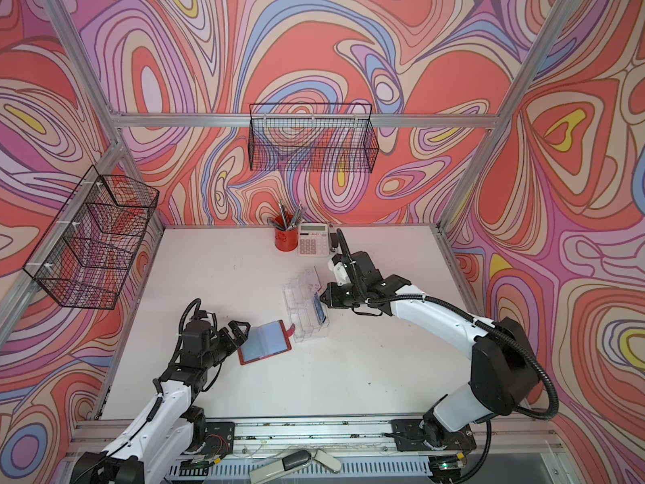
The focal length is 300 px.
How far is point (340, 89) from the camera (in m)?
0.896
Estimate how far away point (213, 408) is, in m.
0.826
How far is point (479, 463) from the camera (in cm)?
70.4
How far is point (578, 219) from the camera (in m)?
0.684
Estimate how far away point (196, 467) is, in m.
0.717
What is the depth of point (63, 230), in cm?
69.6
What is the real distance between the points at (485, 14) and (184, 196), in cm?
107.4
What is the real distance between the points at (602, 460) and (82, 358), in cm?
125.7
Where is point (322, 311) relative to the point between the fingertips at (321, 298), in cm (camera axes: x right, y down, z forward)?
0.2, 3.7, -1.6
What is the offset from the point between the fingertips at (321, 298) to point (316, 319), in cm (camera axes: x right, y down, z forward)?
-1.3, 6.9, 2.6
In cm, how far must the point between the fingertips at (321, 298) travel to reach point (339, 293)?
11.2
